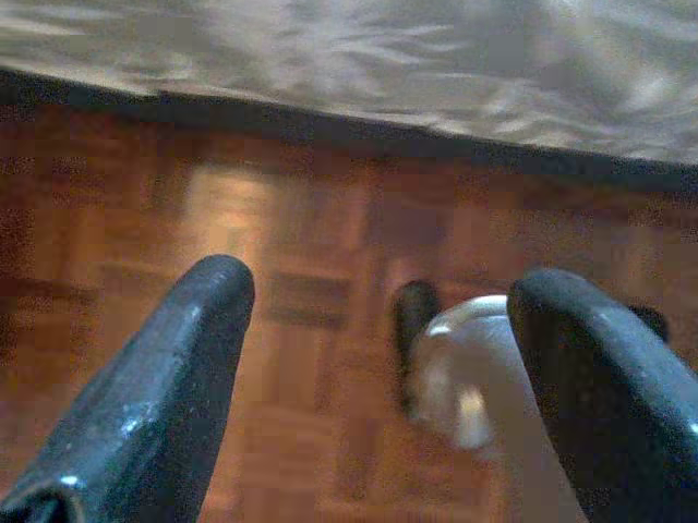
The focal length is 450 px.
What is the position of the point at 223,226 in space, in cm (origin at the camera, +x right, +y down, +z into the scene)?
(-19.3, -5.6, 65.4)

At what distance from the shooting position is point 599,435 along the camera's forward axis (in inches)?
2.70

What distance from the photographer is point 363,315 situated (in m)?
0.659

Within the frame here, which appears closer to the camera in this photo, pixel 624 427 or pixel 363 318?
pixel 624 427

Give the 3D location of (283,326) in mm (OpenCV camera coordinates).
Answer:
(-104, 93, 657)

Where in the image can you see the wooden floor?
(131, 240)

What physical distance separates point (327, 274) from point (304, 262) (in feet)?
0.125

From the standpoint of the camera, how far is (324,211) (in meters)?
0.650

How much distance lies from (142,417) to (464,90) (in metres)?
0.379

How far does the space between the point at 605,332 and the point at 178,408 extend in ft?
0.215

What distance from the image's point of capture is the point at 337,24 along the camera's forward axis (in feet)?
1.036

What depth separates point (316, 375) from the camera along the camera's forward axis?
0.662 meters

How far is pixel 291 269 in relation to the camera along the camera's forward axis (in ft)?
2.137

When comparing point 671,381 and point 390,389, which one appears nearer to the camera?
point 671,381

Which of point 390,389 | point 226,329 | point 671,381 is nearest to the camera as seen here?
point 671,381

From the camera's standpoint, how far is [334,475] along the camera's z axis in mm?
677

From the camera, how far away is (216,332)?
75 millimetres

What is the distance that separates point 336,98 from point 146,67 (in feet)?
0.555
